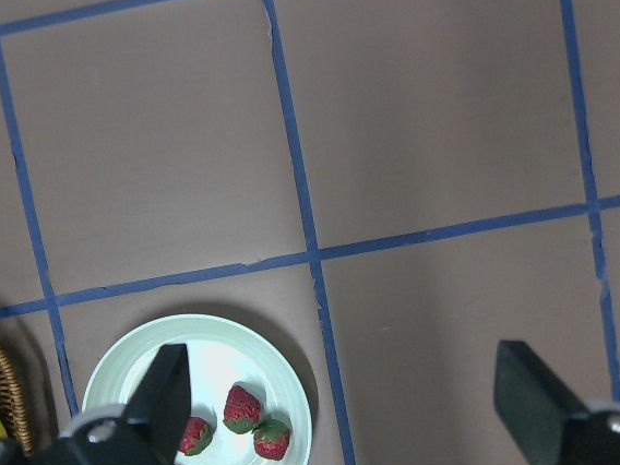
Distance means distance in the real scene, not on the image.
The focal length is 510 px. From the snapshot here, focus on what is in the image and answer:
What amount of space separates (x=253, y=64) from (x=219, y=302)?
20.5 cm

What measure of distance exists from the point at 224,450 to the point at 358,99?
1.072 ft

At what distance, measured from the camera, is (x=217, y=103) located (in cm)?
43.0

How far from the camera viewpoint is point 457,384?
44.6 cm

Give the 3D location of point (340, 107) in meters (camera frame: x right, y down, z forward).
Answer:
(0.025, -0.105, 0.428)

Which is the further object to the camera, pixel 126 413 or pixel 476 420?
pixel 476 420

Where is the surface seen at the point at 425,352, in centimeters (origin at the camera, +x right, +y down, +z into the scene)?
(10.0, 10.4, 44.5)

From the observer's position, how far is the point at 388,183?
433mm

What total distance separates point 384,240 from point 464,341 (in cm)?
11.1

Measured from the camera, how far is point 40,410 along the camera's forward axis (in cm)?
45.7

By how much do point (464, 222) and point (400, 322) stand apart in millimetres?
102

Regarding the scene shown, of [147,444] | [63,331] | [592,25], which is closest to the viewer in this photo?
[147,444]

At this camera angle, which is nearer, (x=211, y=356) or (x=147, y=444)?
(x=147, y=444)

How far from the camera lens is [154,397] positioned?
0.11m

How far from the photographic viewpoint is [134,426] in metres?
0.11

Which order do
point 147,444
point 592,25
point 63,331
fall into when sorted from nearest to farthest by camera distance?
point 147,444 < point 592,25 < point 63,331

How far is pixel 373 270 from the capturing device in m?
0.44

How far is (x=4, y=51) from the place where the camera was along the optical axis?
430 mm

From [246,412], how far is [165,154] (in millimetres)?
229

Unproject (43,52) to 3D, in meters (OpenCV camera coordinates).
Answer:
(-0.226, -0.152, 0.429)

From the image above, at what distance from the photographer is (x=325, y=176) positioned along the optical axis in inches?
17.07

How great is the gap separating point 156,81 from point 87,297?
0.646ft

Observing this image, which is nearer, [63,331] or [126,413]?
[126,413]
